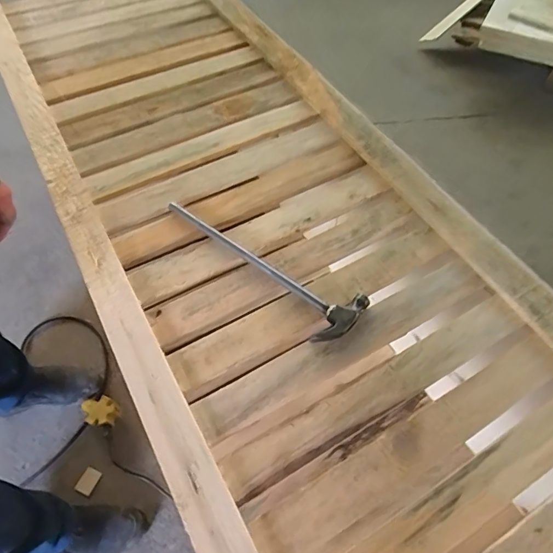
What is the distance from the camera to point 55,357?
1155 mm

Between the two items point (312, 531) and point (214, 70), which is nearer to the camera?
point (312, 531)

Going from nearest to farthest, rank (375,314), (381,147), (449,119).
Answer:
(375,314) < (381,147) < (449,119)

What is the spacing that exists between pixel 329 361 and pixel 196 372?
190 mm

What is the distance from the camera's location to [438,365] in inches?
24.67

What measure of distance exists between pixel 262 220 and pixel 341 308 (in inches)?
8.67

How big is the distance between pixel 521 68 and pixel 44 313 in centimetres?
254.9

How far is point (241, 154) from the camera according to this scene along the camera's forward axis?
33.77 inches

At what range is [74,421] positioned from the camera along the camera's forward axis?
1.070 m

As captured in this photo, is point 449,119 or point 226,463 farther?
point 449,119

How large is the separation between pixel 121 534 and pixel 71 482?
0.183 metres

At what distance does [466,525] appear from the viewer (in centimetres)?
50.8

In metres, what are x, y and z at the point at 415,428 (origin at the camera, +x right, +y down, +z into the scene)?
(0.185, 0.203, 0.570)

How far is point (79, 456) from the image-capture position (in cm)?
102.8

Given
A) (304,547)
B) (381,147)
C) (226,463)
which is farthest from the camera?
(381,147)

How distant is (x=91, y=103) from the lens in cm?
93.2

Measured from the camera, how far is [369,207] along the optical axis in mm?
776

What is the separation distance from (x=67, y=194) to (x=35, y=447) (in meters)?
0.660

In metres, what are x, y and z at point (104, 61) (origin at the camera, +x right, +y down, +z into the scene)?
(-0.408, -0.509, 1.013)

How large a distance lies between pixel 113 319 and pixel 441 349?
490mm

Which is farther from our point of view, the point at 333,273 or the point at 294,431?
the point at 333,273

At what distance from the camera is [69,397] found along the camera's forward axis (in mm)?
1062

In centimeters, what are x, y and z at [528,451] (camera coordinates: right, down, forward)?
(32.6, 22.6, 55.4)
